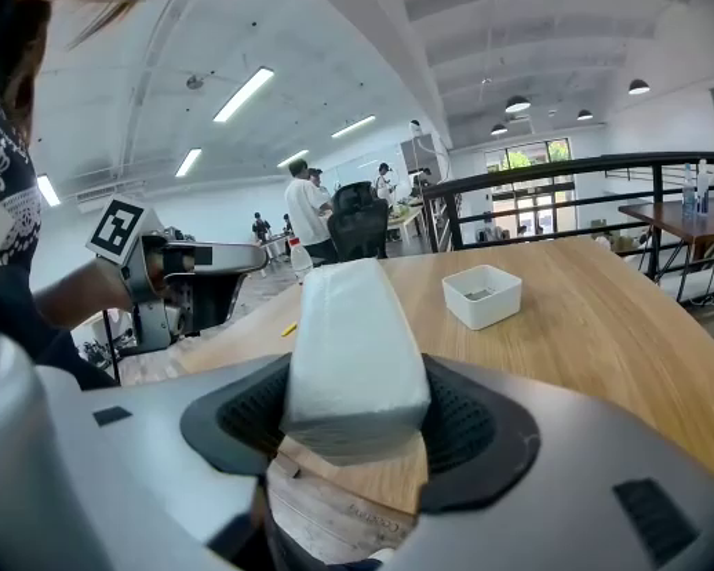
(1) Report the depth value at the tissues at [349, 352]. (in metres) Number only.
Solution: 0.082
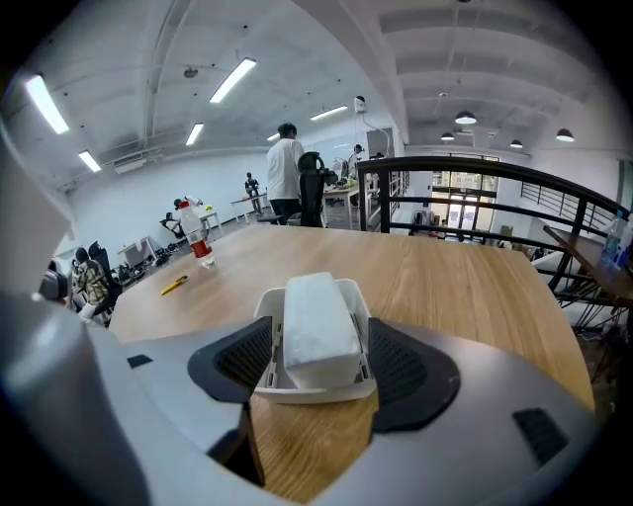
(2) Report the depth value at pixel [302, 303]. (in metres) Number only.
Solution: 0.126
